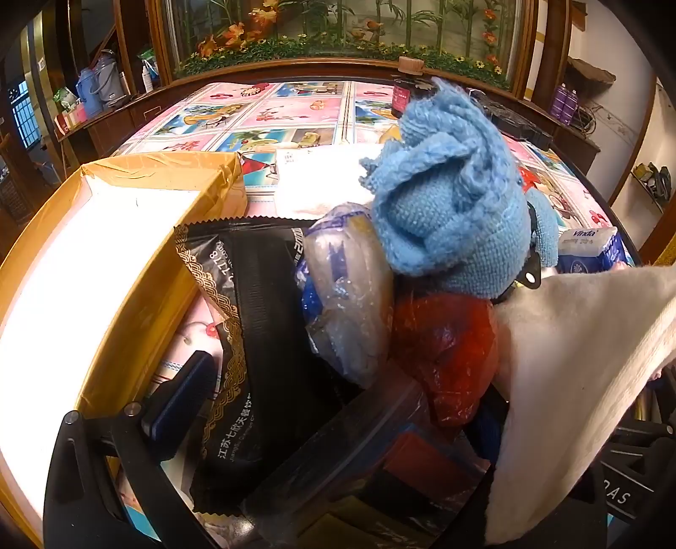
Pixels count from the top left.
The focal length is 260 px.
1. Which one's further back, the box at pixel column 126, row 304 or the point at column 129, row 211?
the point at column 129, row 211
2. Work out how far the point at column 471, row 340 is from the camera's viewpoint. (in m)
approx. 0.067 m
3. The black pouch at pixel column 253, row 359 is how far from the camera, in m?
approx. 0.074 m
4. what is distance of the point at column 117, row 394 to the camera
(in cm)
approx. 8.2 cm
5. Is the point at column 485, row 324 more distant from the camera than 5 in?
no
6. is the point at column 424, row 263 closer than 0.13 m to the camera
yes
